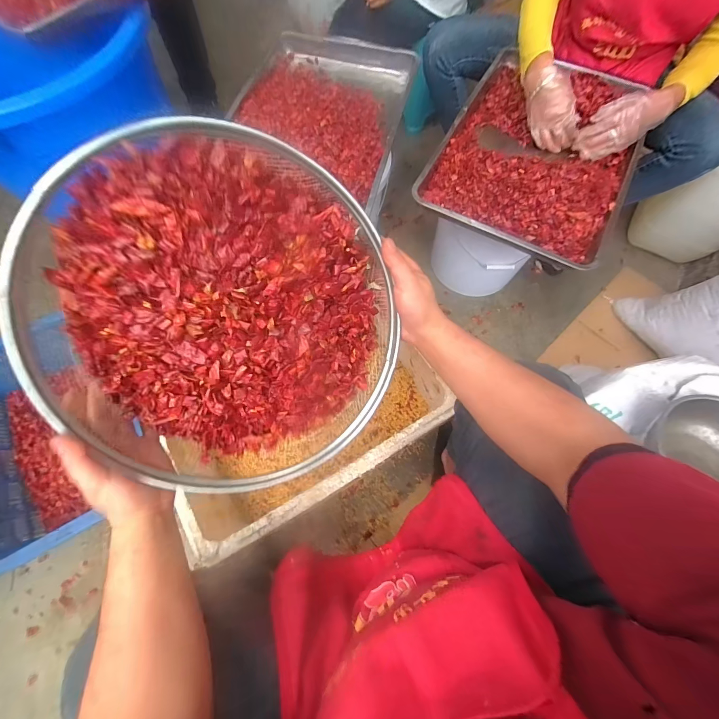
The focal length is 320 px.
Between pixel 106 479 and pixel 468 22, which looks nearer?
pixel 106 479

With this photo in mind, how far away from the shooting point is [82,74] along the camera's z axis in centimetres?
60.5

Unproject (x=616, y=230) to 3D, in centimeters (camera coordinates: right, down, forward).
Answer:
(85.5, -42.8, 106.6)

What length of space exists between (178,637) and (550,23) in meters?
1.17

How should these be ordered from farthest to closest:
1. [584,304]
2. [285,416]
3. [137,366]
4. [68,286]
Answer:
[584,304] > [285,416] > [137,366] > [68,286]

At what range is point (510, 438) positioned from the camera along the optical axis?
1.207 feet

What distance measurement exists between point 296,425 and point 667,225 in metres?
1.23

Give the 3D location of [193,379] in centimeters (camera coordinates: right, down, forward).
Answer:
(-19.6, 2.4, 37.7)

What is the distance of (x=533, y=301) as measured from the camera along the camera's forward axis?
1054 mm

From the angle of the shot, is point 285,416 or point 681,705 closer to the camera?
point 681,705

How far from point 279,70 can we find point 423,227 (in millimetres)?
599

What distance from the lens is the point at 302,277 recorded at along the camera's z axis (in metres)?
0.37

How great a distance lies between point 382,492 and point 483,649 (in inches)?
25.26

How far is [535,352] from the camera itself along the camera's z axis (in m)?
1.00

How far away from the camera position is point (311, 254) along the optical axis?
36.9 cm

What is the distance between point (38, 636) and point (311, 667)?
0.83 metres

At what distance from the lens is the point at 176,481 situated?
0.37m

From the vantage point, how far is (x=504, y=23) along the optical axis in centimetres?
77.6

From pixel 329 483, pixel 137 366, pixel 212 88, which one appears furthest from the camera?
pixel 212 88

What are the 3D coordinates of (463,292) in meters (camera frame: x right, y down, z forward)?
(0.339, -0.220, 1.047)

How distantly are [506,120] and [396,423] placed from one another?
0.77 m

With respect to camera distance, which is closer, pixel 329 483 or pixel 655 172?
pixel 329 483

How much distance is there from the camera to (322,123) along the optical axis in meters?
0.67
